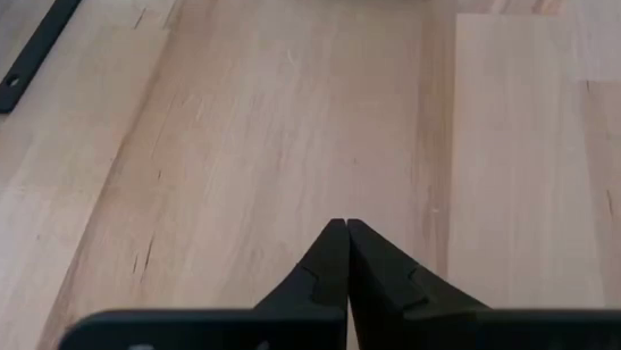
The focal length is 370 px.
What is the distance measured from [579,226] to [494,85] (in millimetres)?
61

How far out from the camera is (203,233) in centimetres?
14.1

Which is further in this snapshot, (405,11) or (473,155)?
(405,11)

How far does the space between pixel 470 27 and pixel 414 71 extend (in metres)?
0.034

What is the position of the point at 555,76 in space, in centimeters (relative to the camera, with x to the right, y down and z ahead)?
(9.8, -3.9, 14.4)

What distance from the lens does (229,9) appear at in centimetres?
18.9

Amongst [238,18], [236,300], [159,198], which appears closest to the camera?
[236,300]

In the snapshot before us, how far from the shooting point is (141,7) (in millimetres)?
201

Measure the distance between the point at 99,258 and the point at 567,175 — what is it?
0.580 feet

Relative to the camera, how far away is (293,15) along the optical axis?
180 millimetres

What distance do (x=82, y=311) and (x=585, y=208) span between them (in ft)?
0.599

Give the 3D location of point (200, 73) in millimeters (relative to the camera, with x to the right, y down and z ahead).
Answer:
(-52, -48, 174)

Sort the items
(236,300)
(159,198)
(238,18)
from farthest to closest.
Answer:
(238,18), (159,198), (236,300)

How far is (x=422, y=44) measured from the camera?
0.527ft

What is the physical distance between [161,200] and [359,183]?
0.262ft

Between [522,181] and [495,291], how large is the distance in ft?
0.134

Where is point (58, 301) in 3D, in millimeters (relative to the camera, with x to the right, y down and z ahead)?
(-95, 48, 139)

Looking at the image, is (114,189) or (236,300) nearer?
(236,300)

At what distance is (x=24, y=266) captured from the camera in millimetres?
147

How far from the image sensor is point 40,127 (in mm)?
177

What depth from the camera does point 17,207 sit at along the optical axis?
159 mm

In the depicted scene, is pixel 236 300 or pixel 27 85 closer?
pixel 236 300

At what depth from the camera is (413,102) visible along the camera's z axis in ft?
0.491
